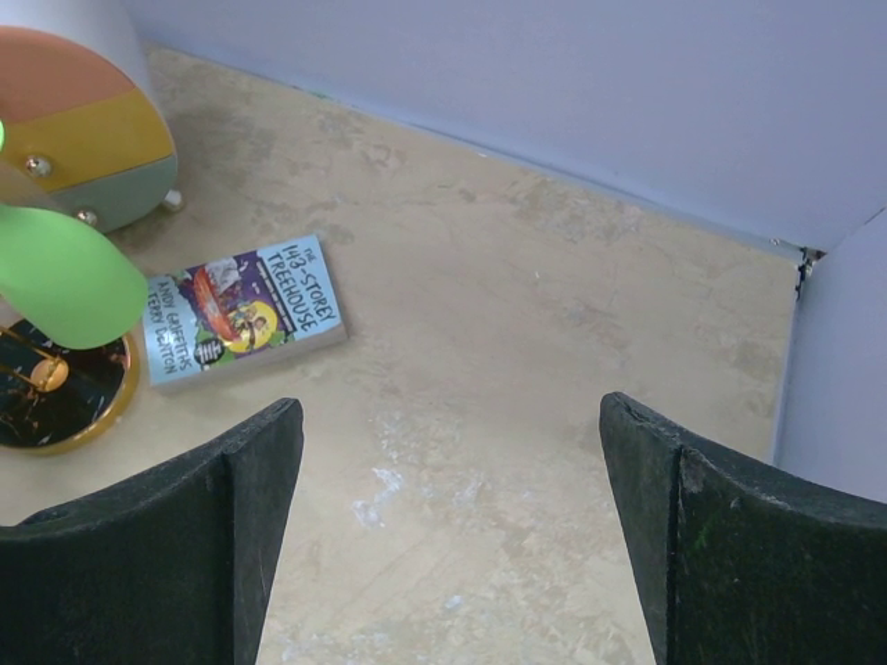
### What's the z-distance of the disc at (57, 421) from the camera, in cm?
52.1

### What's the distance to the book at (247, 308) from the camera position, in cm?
57.6

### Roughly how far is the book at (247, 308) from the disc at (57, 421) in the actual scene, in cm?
20.8

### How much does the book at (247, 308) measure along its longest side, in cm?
19.8

